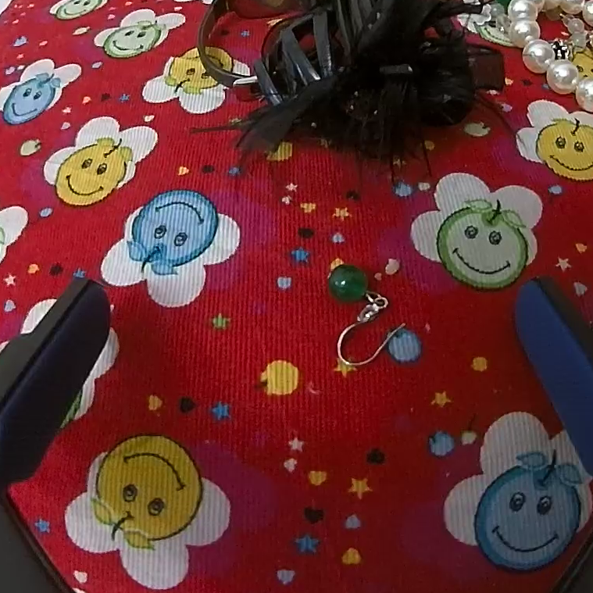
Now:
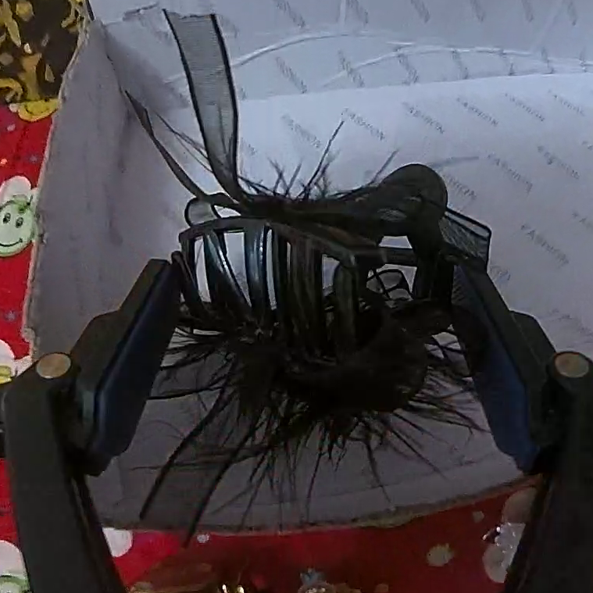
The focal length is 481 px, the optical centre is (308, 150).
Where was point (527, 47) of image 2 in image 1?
out of view
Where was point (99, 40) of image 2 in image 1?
out of view
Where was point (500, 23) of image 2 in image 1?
out of view
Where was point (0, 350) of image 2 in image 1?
out of view
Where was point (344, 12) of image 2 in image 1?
out of view
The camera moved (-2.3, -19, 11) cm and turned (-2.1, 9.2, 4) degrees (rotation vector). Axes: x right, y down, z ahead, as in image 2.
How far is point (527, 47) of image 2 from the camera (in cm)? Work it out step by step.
Same point in image 1: out of view, so can't triangulate
Depth: about 21.4 cm
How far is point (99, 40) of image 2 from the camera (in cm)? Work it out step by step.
Same point in image 1: out of view, so can't triangulate
Depth: about 16.7 cm
